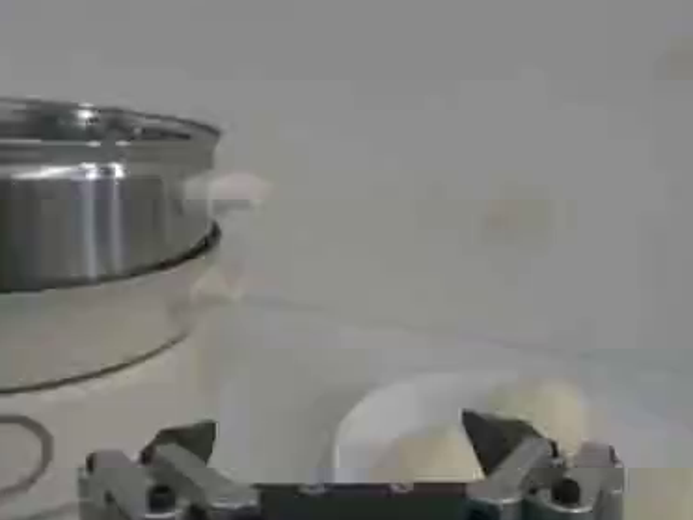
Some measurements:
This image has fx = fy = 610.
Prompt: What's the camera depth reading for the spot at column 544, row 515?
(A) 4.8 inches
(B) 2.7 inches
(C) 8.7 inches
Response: A

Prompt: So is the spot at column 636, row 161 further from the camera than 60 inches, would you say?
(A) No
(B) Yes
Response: A

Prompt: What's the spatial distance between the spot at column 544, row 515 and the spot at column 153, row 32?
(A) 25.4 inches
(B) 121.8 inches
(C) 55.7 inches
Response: A

